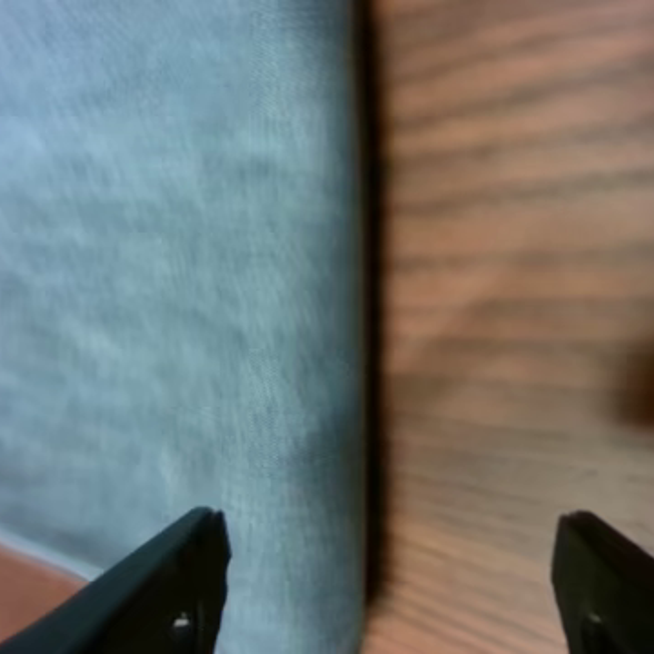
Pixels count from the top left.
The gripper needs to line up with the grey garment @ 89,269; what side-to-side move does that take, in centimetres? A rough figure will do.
About 9 centimetres to the left.
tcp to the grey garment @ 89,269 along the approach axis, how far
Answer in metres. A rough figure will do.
0.09 metres forward.
